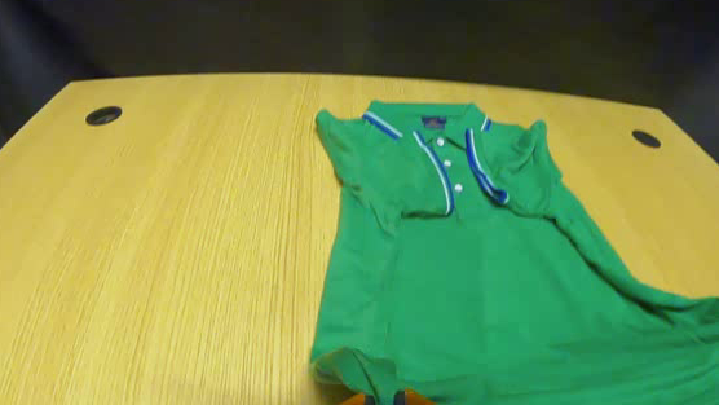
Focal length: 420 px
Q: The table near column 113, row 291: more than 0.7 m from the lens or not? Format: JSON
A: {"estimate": false}
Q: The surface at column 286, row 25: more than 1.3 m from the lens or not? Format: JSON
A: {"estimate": false}
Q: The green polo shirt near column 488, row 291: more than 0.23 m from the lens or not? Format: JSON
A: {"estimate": true}
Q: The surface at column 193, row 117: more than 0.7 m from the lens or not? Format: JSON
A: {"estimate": false}
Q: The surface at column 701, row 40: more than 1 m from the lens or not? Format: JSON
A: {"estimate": false}
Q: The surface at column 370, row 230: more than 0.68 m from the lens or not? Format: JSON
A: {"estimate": false}
